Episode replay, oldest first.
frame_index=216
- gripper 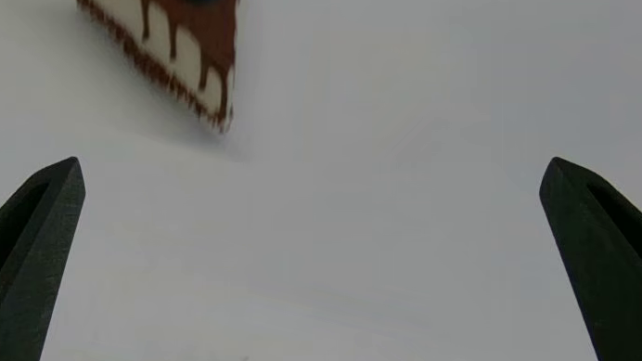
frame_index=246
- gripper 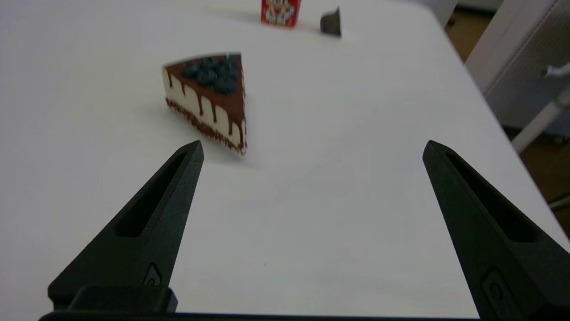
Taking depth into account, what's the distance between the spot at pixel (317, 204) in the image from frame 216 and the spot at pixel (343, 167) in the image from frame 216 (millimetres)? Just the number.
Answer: 22
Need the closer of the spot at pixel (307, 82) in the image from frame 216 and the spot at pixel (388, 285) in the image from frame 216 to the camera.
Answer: spot at pixel (388, 285) in the image from frame 216
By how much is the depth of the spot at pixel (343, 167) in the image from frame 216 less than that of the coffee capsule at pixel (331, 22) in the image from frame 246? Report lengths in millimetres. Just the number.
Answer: 177
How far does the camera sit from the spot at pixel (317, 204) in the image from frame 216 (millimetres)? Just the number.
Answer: 233
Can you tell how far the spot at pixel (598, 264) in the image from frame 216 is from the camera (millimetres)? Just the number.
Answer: 106
